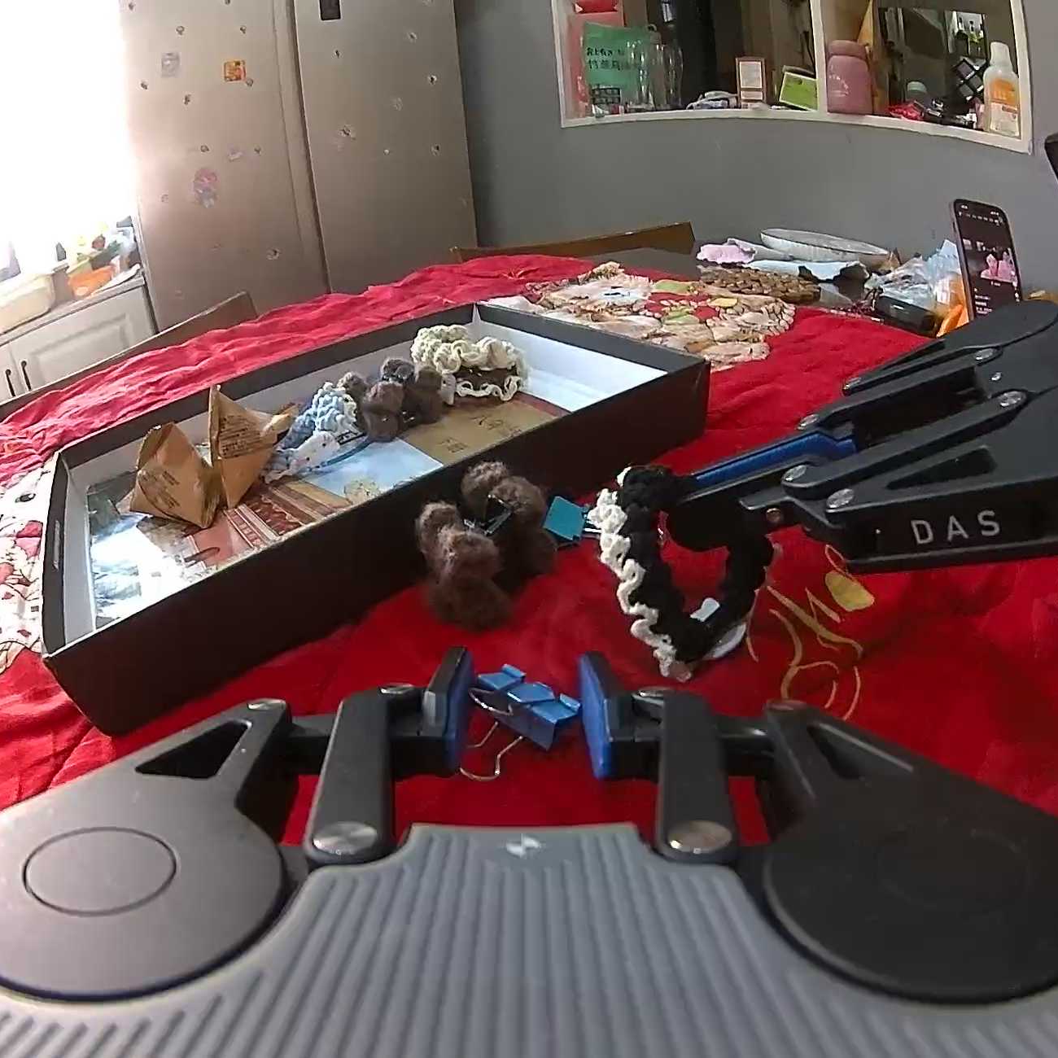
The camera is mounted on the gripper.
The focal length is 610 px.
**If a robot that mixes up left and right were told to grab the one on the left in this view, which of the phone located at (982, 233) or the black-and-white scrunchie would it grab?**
the phone

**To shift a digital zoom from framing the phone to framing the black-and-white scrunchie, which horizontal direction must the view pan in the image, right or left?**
left

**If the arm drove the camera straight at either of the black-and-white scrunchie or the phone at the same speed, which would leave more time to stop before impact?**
the phone

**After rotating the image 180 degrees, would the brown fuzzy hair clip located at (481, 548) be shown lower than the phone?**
no

